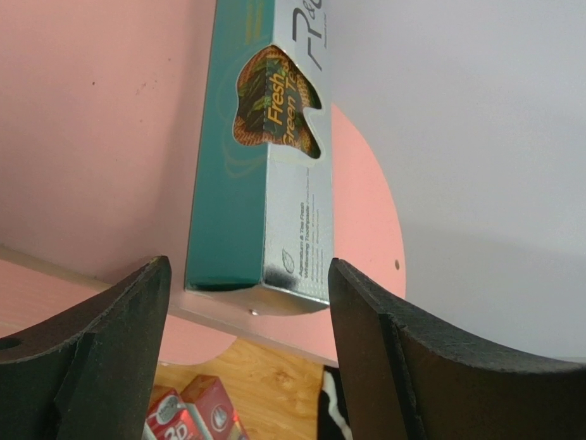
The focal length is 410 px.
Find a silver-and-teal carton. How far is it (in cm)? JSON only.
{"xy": [260, 238], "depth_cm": 14.4}
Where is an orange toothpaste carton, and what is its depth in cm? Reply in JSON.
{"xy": [207, 399], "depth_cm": 55.8}
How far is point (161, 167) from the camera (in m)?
0.164
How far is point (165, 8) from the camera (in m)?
0.184
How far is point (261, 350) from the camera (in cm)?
72.4
